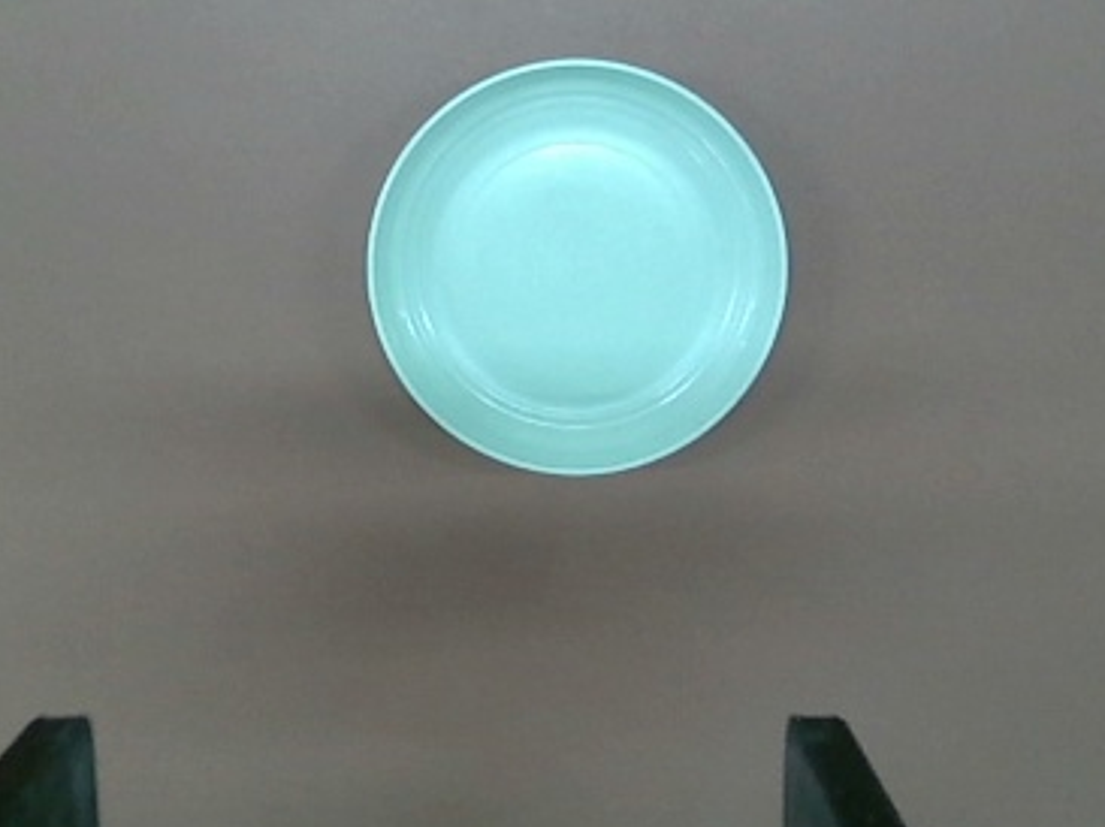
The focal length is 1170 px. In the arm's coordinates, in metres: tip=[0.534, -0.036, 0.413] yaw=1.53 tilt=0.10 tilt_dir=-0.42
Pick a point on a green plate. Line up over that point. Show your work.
Green plate: at (581, 264)
Going straight down, the gripper lands at: (526, 276)
Gap right in the image ≈ 0.027 m
Gap up in the image ≈ 0.006 m
Image right, in the arm's axes = (cos(yaw), sin(yaw)) = (cos(1.53), sin(1.53)) = (0.041, 0.999)
Image up, in the arm's axes = (-sin(yaw), cos(yaw)) = (-0.999, 0.041)
Move = gap right * image right + gap up * image up = 0.027 * (0.041, 0.999) + 0.006 * (-0.999, 0.041) = (-0.005, 0.027) m
New position = tip + move = (0.534, -0.036) + (-0.005, 0.027) = (0.529, -0.009) m
Length of the move = sqrt((-0.005)^2 + 0.027^2) = 0.027 m
Lined up already (within 0.02 m)? 0.027 >= 0.02, so no
